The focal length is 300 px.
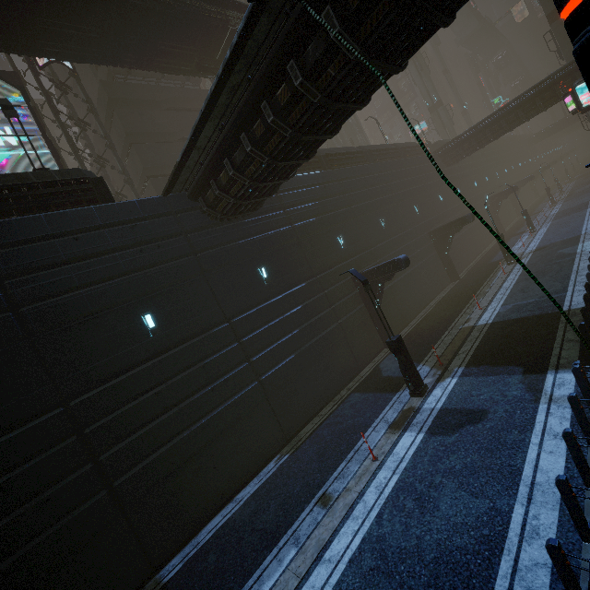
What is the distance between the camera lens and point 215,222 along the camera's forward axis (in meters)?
13.5

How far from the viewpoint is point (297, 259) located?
16.2 m

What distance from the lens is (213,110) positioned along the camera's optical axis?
9.15 metres

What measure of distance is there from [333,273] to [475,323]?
800 centimetres

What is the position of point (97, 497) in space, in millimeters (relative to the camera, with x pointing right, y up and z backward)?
(-5860, -5997, -8742)

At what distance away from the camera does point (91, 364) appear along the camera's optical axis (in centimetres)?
962

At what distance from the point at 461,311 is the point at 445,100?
3058 inches

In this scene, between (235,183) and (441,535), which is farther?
(235,183)

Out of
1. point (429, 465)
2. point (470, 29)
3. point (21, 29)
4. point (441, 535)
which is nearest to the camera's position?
point (441, 535)

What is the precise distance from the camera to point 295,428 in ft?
44.1

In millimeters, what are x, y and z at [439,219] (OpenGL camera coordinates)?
(13763, 7167, -28141)

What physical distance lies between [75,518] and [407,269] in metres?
22.0

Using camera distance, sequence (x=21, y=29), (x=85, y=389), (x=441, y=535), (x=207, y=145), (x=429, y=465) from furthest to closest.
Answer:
(x=21, y=29), (x=207, y=145), (x=85, y=389), (x=429, y=465), (x=441, y=535)

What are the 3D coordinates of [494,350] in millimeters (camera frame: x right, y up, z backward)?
(8246, -2304, -12188)

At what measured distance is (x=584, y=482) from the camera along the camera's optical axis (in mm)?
5793

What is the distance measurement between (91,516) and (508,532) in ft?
34.7

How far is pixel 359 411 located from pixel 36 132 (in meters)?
26.1

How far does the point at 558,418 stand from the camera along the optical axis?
25.1ft

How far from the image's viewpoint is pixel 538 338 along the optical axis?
11.5 m

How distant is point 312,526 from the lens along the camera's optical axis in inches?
318

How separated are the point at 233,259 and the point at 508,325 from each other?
13.1 m

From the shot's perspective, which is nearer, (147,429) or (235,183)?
(147,429)

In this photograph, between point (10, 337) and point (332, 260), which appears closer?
point (10, 337)
